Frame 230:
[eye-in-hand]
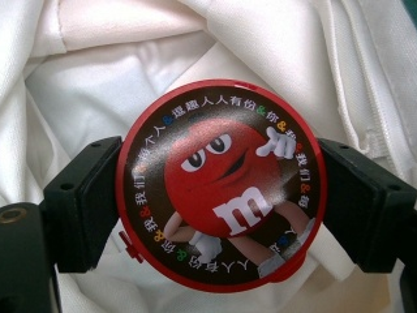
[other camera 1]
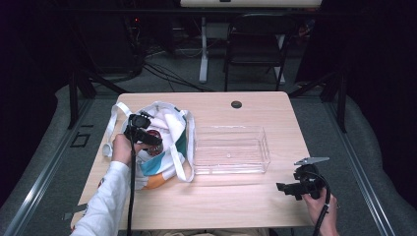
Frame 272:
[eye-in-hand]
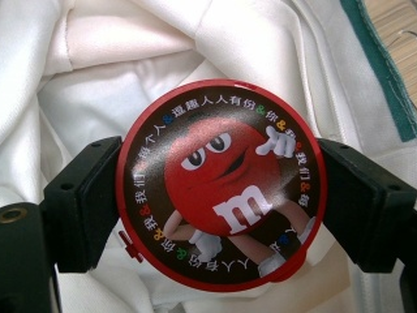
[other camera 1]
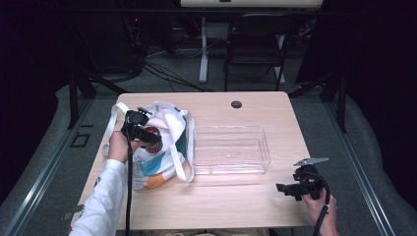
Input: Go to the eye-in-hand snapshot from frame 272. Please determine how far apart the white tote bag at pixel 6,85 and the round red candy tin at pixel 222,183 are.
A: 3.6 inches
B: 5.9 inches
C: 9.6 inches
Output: B
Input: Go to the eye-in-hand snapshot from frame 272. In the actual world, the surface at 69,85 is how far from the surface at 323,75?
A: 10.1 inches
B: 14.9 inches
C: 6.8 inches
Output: C
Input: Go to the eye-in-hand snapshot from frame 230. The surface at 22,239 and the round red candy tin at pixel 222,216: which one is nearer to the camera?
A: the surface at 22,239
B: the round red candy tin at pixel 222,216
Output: A
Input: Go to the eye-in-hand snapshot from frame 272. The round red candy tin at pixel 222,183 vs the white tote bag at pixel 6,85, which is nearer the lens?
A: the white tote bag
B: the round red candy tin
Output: B
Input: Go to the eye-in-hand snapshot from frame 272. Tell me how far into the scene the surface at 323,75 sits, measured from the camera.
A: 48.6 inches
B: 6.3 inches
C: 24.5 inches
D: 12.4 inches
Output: B
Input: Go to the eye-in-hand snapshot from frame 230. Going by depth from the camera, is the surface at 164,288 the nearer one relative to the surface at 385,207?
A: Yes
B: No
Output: B
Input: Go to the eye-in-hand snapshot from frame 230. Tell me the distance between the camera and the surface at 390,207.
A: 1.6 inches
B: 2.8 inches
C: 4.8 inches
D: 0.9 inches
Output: B
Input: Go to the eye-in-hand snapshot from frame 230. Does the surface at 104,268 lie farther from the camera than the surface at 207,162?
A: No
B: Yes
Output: B
